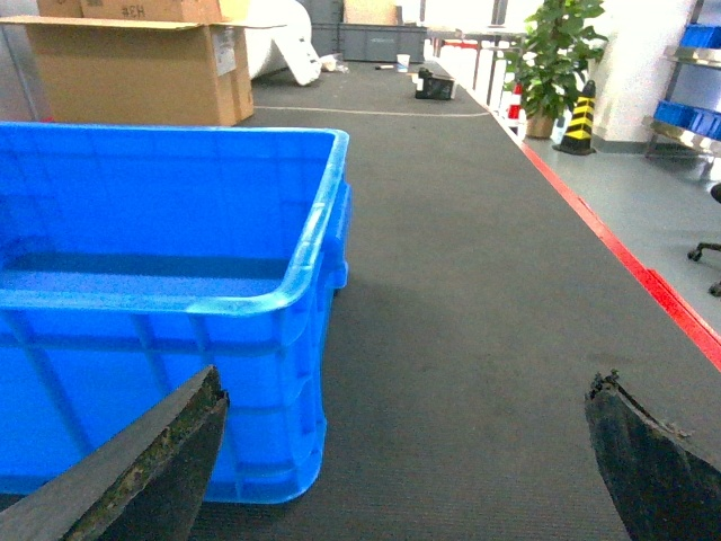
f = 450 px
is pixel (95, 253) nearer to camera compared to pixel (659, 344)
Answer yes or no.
No
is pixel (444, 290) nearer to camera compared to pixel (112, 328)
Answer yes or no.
No
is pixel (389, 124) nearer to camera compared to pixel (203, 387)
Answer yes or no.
No
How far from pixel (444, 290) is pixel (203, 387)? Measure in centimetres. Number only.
46.2
